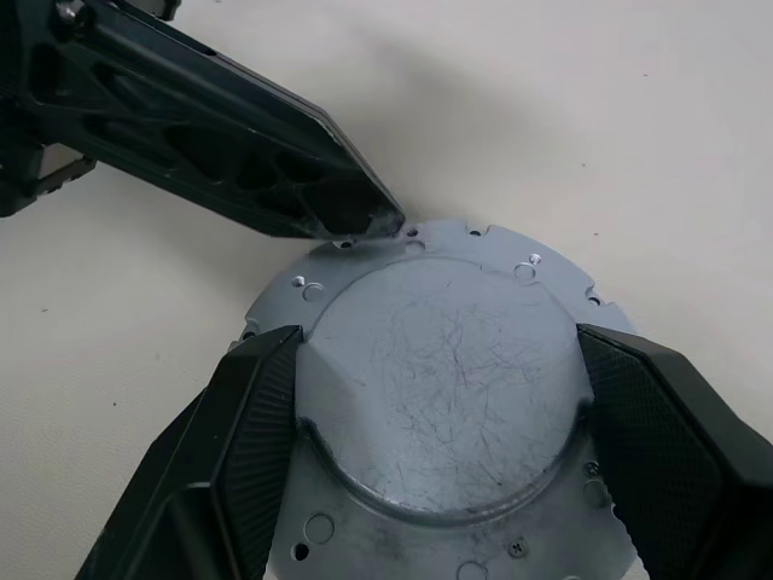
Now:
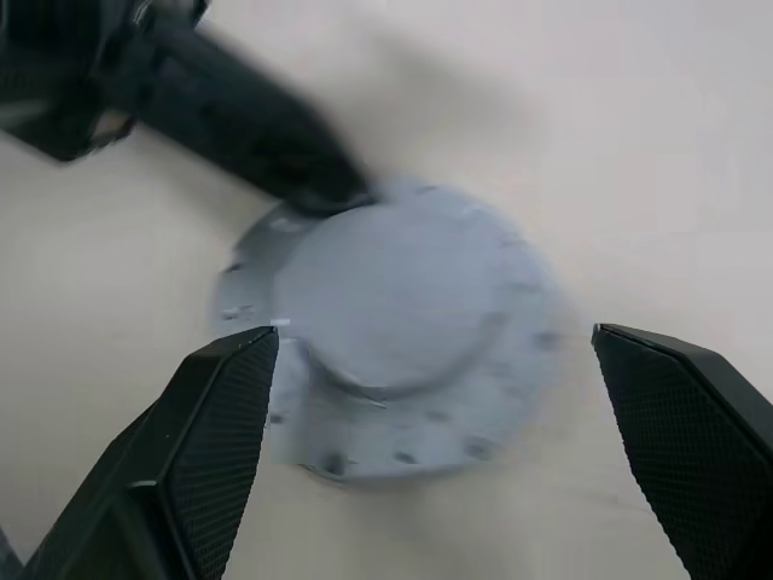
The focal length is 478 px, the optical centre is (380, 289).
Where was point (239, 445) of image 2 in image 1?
on the gripper
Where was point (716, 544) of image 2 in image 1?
on the gripper
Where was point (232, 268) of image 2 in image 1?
moved
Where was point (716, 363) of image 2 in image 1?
on the gripper
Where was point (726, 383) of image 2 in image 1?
on the gripper
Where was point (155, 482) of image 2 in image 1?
on the gripper
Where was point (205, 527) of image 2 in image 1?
on the gripper
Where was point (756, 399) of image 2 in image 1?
on the gripper
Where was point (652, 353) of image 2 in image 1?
on the gripper
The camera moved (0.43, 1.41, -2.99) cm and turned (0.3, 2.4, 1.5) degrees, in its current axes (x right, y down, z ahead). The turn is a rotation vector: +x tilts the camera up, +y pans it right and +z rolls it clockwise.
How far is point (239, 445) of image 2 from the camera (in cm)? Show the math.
Same point in image 1: it moves with the camera, so can't triangulate
Estimated depth ≈ 7.7 cm
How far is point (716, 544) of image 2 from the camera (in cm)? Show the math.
Same point in image 1: it moves with the camera, so can't triangulate
Estimated depth ≈ 6.3 cm
